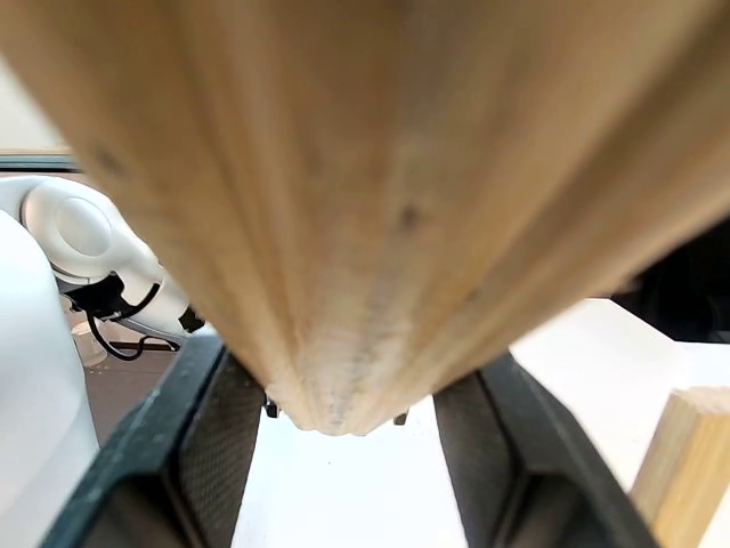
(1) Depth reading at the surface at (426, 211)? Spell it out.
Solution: Four centimetres
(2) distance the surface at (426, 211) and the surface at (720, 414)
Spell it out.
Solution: Nineteen centimetres
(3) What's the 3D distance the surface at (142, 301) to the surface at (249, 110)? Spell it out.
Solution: Thirty-six centimetres
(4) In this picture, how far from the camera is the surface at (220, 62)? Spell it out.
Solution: Four centimetres
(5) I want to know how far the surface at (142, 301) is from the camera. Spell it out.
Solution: Thirty-four centimetres
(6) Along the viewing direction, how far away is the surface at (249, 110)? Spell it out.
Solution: Four centimetres
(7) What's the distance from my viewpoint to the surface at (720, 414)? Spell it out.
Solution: Fourteen centimetres
